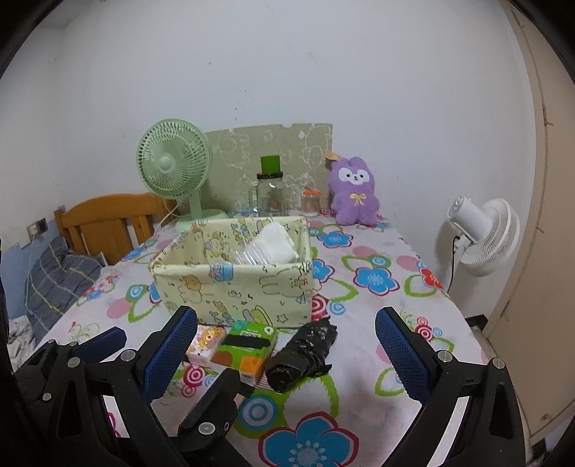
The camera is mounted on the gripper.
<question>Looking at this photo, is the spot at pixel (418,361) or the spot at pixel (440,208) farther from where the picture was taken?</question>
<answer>Of the pair the spot at pixel (418,361) and the spot at pixel (440,208), the one farther out is the spot at pixel (440,208).</answer>
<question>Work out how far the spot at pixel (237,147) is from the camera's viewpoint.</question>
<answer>The camera sees the spot at pixel (237,147) at a depth of 64.9 centimetres.</answer>
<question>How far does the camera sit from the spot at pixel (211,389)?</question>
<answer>The estimated depth of the spot at pixel (211,389) from the camera is 9.0 centimetres.</answer>
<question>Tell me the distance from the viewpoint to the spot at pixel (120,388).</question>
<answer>From where the picture was taken, the spot at pixel (120,388) is about 4.7 centimetres away.</answer>
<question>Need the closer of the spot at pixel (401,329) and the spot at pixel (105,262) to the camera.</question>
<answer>For the spot at pixel (401,329) versus the spot at pixel (105,262), closer to the camera is the spot at pixel (401,329).</answer>
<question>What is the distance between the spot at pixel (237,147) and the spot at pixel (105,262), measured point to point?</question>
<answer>The Euclidean distance from the spot at pixel (237,147) to the spot at pixel (105,262) measures 83.5 centimetres.</answer>
